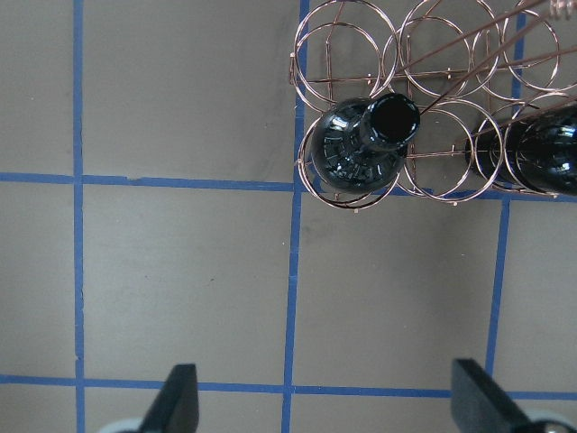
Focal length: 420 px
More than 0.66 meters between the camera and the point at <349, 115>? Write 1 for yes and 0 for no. 0
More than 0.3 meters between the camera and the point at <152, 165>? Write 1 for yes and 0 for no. 1
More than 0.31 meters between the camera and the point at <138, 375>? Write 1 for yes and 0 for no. 1
